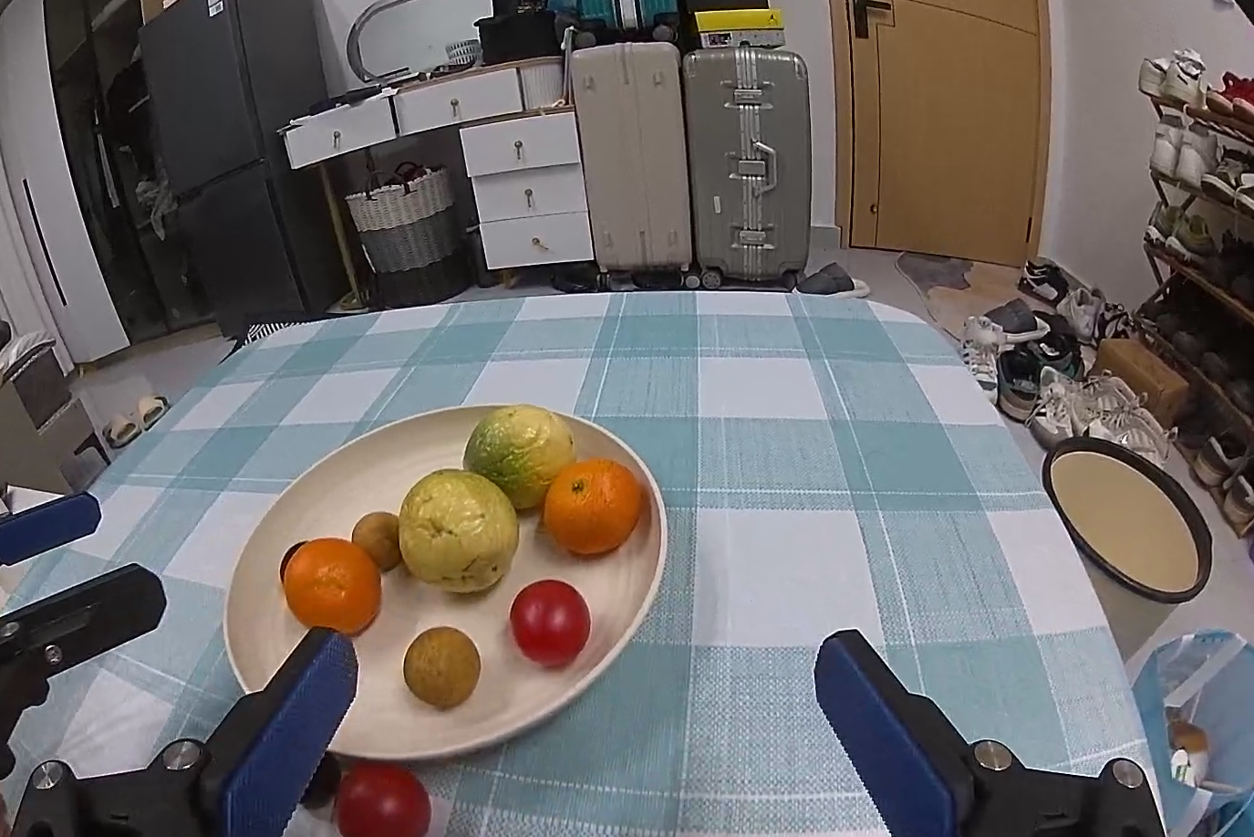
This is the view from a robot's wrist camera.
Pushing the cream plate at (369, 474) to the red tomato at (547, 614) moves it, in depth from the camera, closer
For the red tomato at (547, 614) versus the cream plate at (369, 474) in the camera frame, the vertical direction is down.
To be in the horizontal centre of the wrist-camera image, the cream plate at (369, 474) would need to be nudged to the right.
